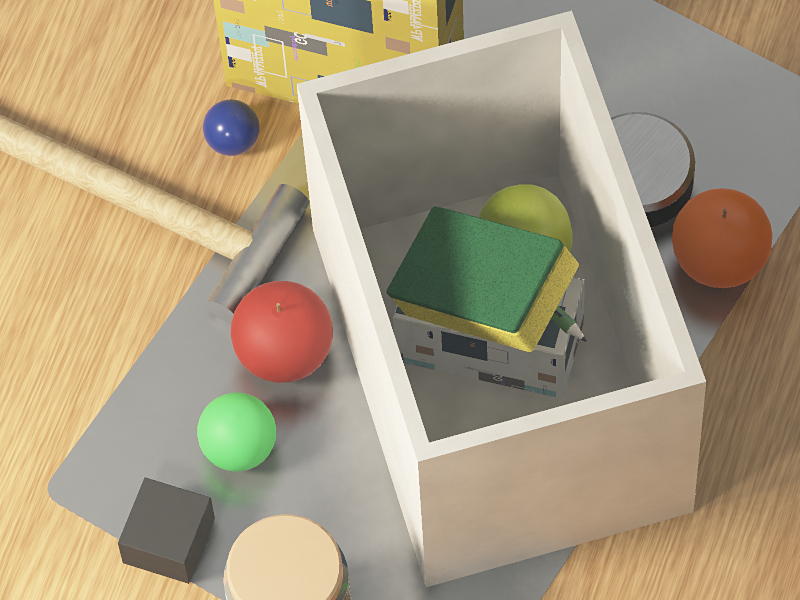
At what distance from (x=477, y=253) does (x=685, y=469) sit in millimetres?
212

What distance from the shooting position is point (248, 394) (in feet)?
8.879

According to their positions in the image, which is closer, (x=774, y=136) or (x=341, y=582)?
(x=341, y=582)

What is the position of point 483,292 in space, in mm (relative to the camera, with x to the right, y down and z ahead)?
(57, -5, 2575)

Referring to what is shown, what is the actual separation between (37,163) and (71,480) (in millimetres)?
255

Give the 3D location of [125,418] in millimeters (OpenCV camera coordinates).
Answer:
(-200, 86, 2746)

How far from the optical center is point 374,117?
2663 millimetres

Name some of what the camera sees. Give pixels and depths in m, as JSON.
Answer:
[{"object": "ball", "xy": [236, 431], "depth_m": 2.679}, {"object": "sponge", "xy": [483, 278], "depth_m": 2.581}]

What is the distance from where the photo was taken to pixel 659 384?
2502 mm

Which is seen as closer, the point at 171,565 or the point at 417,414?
the point at 417,414

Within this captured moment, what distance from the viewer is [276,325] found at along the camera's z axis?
2701 mm

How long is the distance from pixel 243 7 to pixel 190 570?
1.359 ft

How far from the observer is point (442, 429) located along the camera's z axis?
2.731 metres

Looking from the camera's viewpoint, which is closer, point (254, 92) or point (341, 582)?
point (341, 582)

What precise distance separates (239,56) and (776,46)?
41.1 cm

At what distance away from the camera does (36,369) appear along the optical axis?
276.7 cm

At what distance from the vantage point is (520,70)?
2.664 metres

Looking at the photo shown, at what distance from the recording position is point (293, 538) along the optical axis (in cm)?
257.0
